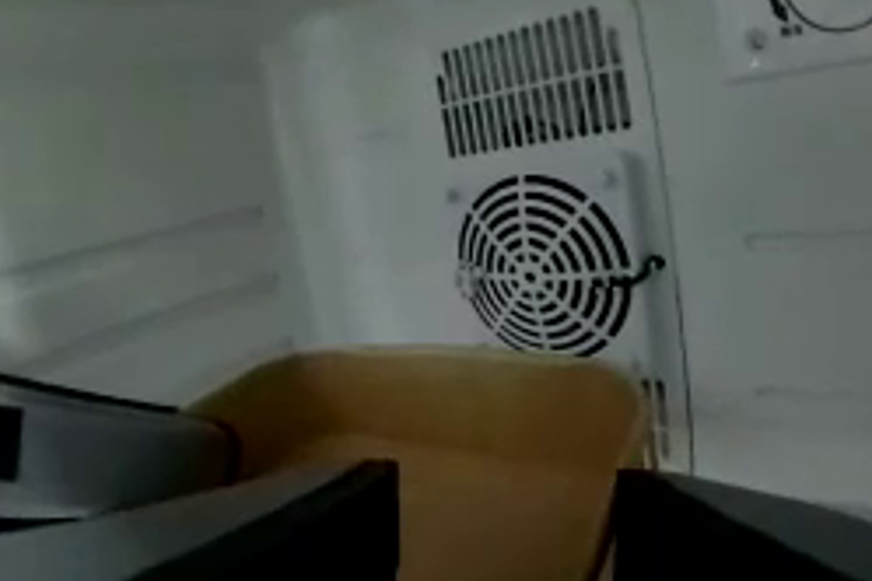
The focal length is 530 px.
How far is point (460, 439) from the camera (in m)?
0.15
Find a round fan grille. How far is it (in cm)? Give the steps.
Pixel: (555, 250)
Edge pixels: (462, 221), (628, 313)
Apparent size = √((628 − 462)² + (313 − 221)²) = 190 px
Actual size ≈ 7.9 cm
Distance from the camera = focal length × actual size / apparent size = 530 × 7.9 / 190 = 22.0 cm
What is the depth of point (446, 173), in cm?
24.1
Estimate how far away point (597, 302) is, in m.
0.20
